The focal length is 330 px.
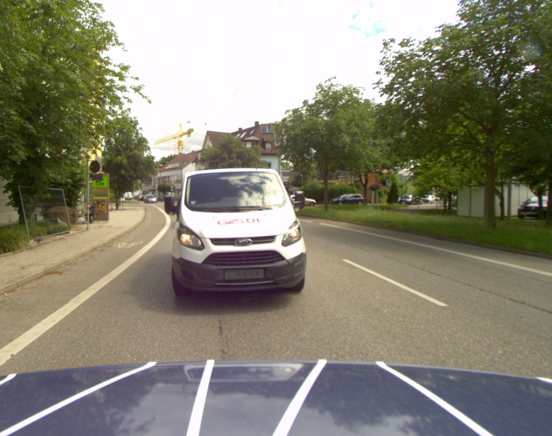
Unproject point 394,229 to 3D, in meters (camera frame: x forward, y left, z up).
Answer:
(15.11, -4.71, -0.42)

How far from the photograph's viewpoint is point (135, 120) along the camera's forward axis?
32.0 meters

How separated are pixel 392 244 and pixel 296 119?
1322cm

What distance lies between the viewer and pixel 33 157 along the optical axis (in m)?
9.86

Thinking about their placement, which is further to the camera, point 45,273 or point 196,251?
point 45,273

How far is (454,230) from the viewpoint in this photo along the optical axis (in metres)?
14.1

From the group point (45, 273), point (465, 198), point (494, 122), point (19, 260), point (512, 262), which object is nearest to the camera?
point (45, 273)

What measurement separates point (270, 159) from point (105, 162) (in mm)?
24199

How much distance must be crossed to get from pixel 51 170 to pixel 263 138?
1669 inches

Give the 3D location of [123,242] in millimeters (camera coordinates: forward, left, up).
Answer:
(11678, 5771, -939)

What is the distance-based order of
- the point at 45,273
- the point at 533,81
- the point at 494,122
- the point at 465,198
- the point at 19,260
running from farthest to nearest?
the point at 465,198, the point at 494,122, the point at 533,81, the point at 19,260, the point at 45,273

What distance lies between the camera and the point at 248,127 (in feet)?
187

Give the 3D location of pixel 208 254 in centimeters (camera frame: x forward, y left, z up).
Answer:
(421, 89, -47)

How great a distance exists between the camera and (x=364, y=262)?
8.38 metres

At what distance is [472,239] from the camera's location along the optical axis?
11.7m

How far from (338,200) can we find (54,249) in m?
35.3

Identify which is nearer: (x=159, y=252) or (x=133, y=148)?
(x=159, y=252)

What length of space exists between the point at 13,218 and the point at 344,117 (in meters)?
18.0

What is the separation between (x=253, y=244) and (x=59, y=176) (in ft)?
29.1

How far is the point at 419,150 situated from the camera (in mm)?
16138

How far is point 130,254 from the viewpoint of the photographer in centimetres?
923

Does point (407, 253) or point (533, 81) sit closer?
point (407, 253)

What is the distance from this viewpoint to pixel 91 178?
50.6 feet
